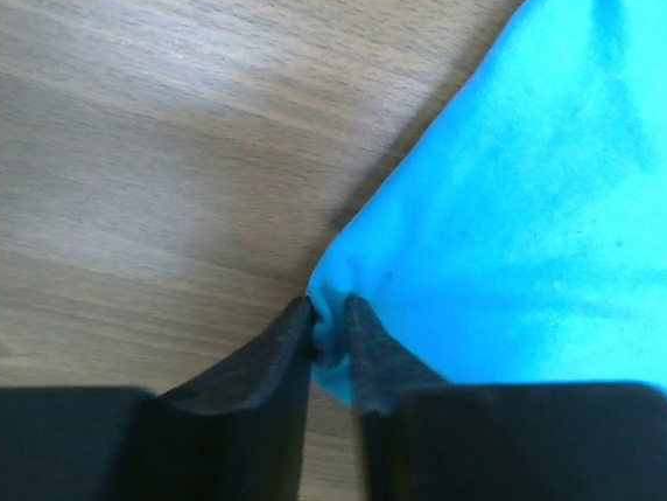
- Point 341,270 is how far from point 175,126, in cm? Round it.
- about 6 centimeters
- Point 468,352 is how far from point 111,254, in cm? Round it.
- about 12 centimeters
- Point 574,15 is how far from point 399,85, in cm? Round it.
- about 5 centimeters
